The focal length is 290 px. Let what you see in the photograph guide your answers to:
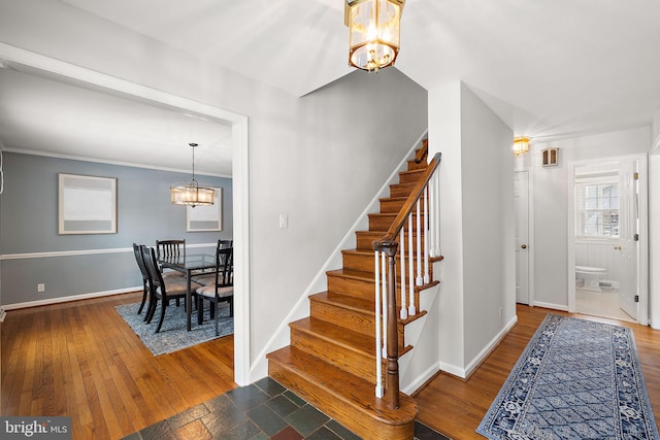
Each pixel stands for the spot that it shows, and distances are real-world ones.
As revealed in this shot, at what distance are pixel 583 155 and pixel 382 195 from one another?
282cm

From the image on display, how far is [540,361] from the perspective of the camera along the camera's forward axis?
2588 mm

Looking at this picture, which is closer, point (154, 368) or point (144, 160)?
point (154, 368)

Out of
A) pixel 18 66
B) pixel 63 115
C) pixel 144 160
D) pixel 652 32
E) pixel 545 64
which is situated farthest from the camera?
pixel 144 160

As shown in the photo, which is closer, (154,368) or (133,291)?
(154,368)

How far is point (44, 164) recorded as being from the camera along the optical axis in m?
4.57

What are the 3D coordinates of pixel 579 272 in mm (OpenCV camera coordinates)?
(4491, 948, 5281)

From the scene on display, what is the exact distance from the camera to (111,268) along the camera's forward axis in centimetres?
516

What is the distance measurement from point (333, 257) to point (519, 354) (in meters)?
1.95

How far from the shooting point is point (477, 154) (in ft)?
8.64

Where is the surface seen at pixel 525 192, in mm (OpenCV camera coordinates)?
(2865, -408, 4293)

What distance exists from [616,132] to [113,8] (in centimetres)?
522

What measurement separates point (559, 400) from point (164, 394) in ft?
9.20

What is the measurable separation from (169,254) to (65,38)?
4006mm

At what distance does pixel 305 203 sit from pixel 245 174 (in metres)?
0.65

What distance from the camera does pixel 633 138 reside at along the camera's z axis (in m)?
3.59

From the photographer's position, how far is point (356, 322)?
231 centimetres

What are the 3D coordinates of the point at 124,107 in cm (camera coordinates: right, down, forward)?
(-211, -115, 300)

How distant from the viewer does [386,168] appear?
3680 millimetres

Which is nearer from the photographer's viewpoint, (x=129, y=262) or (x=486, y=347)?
(x=486, y=347)

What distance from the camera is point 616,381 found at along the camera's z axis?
2.23m

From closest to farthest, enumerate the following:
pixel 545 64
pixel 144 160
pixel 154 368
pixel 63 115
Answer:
1. pixel 545 64
2. pixel 154 368
3. pixel 63 115
4. pixel 144 160

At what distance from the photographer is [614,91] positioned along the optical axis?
8.44 feet
